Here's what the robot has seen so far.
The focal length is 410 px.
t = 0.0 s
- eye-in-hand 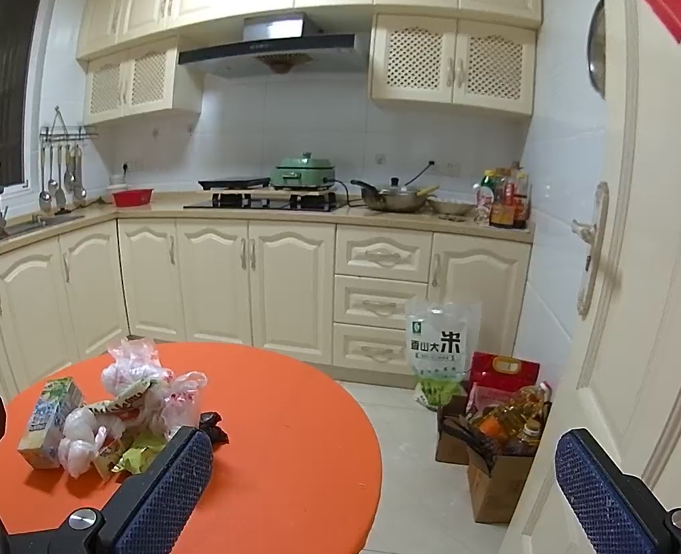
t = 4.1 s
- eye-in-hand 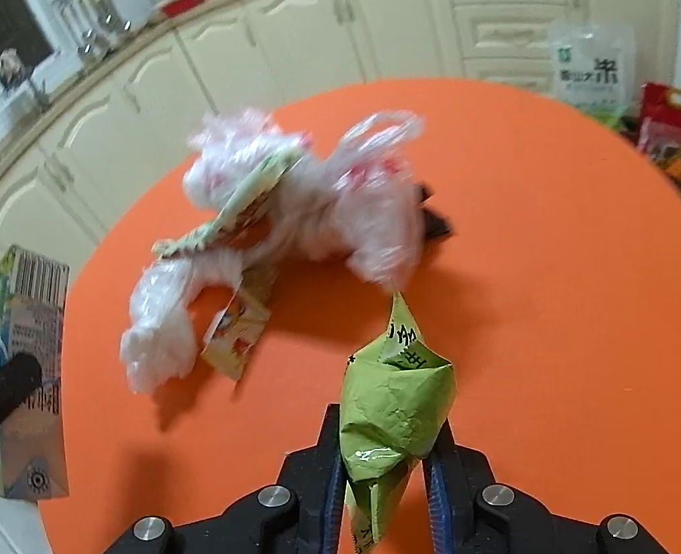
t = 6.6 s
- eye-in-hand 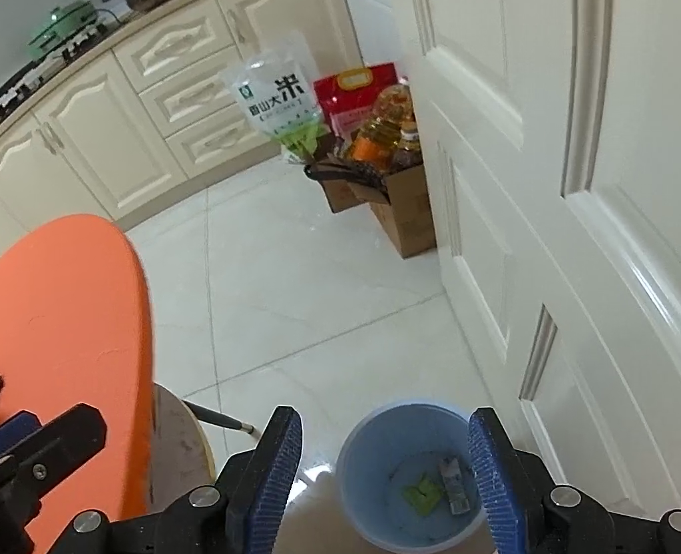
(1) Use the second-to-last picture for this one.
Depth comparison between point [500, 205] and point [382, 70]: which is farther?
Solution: point [382, 70]
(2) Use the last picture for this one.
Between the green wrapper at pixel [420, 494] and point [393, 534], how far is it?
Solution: 0.13 m
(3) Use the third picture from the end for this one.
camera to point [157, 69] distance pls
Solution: 2.18 m
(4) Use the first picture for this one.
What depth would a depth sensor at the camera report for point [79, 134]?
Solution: 2.37 m
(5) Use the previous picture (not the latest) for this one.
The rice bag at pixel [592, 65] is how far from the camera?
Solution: 1.12 m
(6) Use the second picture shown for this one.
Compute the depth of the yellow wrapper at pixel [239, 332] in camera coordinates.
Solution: 0.25 m
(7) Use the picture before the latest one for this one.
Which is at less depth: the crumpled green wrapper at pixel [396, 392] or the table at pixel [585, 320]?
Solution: the crumpled green wrapper
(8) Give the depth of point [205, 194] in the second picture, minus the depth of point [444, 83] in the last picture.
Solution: -0.17 m
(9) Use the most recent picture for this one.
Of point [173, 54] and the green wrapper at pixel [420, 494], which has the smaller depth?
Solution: the green wrapper at pixel [420, 494]
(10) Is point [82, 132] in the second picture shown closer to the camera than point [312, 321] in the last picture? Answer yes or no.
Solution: no
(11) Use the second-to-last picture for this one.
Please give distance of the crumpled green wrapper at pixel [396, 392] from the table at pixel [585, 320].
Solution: 0.16 m
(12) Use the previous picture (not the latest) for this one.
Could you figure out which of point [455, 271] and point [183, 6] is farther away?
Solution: point [183, 6]
